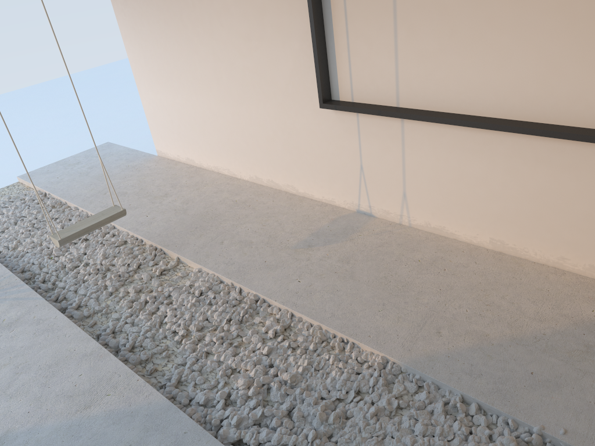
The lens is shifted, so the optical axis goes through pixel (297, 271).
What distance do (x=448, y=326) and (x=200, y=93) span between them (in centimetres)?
291

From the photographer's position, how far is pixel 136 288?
3.25 m

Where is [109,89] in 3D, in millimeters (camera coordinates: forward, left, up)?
(11874, 4351, 4209)

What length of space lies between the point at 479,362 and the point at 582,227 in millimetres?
924

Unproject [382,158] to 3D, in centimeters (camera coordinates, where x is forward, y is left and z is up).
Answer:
(325, -54, 72)

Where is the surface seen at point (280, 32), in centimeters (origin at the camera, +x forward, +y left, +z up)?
(333, 11, 155)

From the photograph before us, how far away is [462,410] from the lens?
2.10 metres

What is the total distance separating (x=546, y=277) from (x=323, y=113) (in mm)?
1725

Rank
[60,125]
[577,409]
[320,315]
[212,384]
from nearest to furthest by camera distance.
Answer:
[577,409] → [212,384] → [320,315] → [60,125]

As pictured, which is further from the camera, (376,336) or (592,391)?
(376,336)

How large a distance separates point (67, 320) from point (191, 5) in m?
2.47

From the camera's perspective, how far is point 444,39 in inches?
101

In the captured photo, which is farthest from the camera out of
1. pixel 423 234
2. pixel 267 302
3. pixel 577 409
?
pixel 423 234

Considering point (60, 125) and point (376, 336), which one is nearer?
point (376, 336)

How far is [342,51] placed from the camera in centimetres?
304

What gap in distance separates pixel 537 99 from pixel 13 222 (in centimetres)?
414

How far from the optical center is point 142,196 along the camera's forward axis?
175 inches

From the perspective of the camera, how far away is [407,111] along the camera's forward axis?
113 inches

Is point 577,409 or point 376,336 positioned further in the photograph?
point 376,336

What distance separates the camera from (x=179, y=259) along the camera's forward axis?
351 cm

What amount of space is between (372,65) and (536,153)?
3.40ft

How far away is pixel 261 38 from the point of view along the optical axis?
3475 mm

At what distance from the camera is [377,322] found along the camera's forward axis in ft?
8.57
